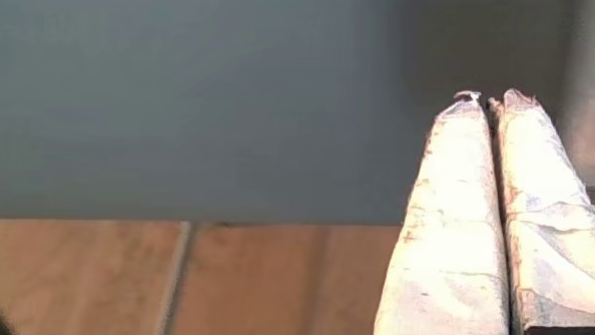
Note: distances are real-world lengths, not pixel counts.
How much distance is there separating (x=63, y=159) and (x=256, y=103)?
8.6cm

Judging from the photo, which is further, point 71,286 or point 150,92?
point 71,286

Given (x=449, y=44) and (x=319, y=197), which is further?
(x=319, y=197)

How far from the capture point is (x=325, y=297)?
0.90m

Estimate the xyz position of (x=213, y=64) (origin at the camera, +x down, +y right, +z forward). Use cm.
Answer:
(-3.3, -2.5, 21.6)

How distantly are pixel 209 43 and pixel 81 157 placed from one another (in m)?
0.08

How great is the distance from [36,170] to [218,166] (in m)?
0.07

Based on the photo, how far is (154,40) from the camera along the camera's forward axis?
0.700ft

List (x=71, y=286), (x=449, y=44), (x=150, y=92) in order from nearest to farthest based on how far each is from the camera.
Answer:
1. (x=449, y=44)
2. (x=150, y=92)
3. (x=71, y=286)

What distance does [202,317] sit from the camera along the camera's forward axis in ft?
3.01

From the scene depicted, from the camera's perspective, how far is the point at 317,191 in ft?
0.84

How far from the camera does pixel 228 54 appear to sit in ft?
0.70

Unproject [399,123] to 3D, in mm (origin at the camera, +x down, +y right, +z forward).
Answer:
(-15, 36, 222)

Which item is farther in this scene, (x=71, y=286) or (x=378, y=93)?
(x=71, y=286)

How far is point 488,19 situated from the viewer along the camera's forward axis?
0.600 ft

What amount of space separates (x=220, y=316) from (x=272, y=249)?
0.398ft

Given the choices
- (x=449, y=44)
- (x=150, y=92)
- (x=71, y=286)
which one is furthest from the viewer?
(x=71, y=286)

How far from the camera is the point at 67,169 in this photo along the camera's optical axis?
0.887 feet

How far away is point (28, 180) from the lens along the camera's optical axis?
280mm

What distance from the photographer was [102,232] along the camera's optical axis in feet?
3.48

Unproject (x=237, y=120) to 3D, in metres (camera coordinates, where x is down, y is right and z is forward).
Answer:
(-0.016, -0.019, 0.234)

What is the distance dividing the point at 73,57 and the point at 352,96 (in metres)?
0.09

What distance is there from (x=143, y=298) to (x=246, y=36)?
31.65 inches
